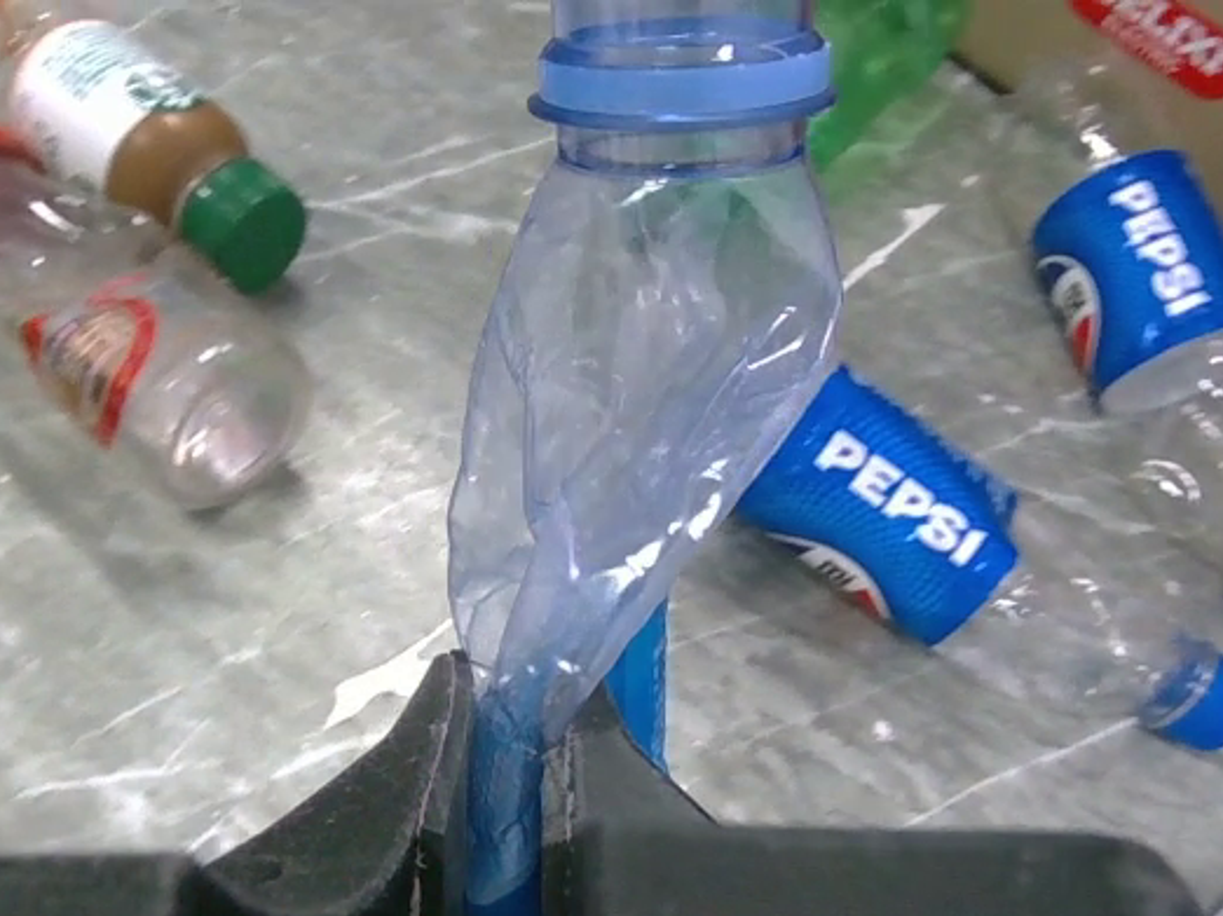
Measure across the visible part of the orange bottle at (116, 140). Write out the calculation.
Physical size: about 4.5 cm
Edge pixels: (84, 181), (172, 71)
Apparent size = sqrt((172 - 84)^2 + (181 - 71)^2) = 141 px
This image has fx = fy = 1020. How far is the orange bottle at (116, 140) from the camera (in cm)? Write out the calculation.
Depth = focal length * physical size / apparent size = 1020 * 4.5 / 141 = 32.6 cm
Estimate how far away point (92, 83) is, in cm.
31.1
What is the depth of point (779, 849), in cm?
3.3
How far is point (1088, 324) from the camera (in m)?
0.374
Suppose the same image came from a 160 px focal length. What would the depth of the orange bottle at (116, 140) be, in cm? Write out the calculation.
Depth = focal length * physical size / apparent size = 160 * 4.5 / 141 = 5.1 cm
